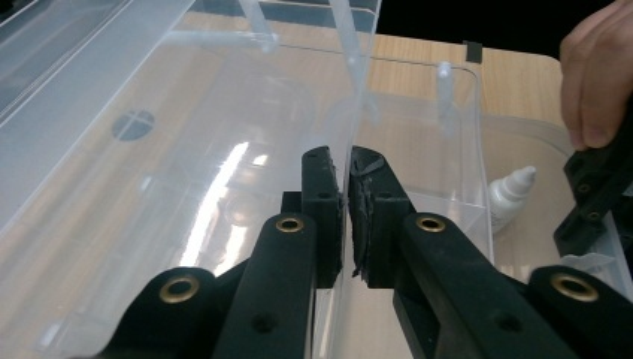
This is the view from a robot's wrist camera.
Could you check if the dropper bottle at column 512, row 196 is closer to the camera than 200 mm? Answer yes or no. Answer: no
The surface at column 581, row 195 or the surface at column 600, row 117: which one is farther away from the camera? Answer: the surface at column 581, row 195
How much distance separates the camera from the surface at column 369, row 253? Answer: approximately 86 mm
Give me the range from the camera to the surface at column 520, row 111. Answer: approximately 386 mm
Between the dropper bottle at column 512, row 196 and the surface at column 448, row 204, how far is it? Answer: approximately 71 mm
